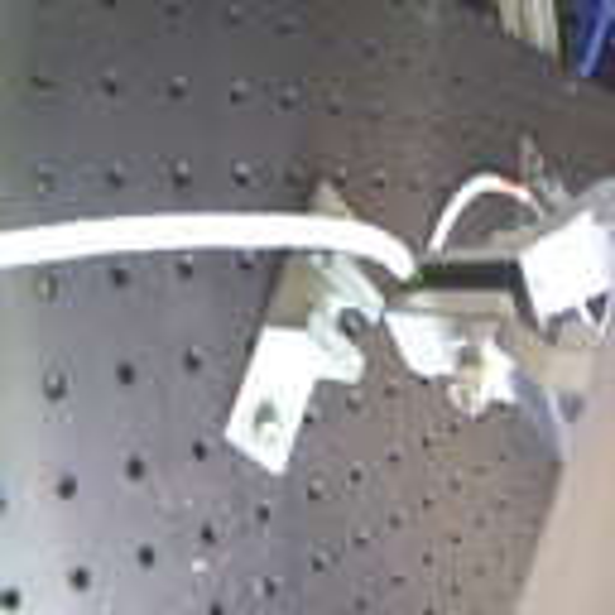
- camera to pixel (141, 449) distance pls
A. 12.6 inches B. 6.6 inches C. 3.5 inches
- B
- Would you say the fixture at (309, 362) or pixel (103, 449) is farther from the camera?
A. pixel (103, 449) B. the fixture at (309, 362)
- B
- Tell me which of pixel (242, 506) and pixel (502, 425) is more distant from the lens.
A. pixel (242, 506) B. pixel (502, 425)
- B
